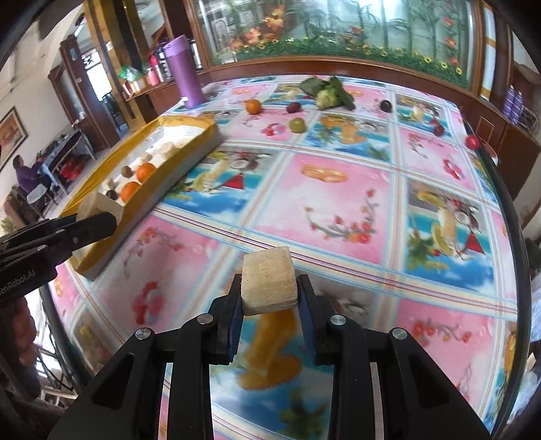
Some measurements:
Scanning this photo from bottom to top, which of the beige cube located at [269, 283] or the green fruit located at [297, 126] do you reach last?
The green fruit.
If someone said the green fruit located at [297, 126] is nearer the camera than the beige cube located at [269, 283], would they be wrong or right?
Wrong.
